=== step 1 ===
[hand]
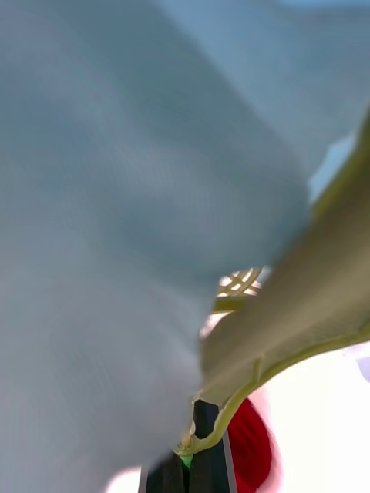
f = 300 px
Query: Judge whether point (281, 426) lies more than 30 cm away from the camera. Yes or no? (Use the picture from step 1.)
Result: No
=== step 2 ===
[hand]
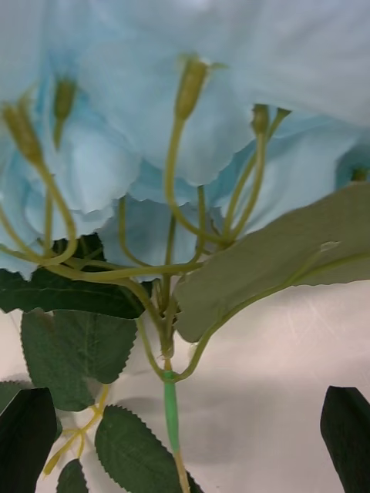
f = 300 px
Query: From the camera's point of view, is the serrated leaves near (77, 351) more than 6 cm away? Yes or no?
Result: Yes
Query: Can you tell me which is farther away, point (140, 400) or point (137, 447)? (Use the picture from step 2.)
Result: Point (140, 400)
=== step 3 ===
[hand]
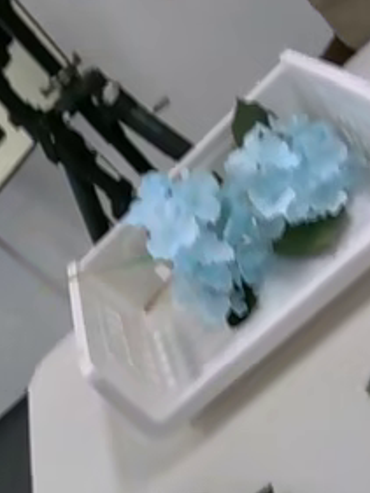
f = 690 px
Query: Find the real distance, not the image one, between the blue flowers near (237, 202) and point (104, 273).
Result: 22.5 cm
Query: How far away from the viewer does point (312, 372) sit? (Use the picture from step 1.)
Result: 21.7 cm
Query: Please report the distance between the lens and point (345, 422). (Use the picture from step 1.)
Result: 21.5 cm
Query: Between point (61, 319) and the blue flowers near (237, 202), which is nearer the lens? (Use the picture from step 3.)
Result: The blue flowers near (237, 202)
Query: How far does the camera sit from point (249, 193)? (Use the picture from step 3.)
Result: 70.6 cm
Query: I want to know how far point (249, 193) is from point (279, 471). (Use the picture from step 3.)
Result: 27.9 cm
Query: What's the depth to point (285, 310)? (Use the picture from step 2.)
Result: 13.2 cm
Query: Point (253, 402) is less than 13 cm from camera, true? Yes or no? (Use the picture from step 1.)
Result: No
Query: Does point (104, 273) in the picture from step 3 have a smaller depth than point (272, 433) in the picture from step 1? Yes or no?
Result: No
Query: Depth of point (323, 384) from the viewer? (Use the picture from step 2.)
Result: 13.5 cm
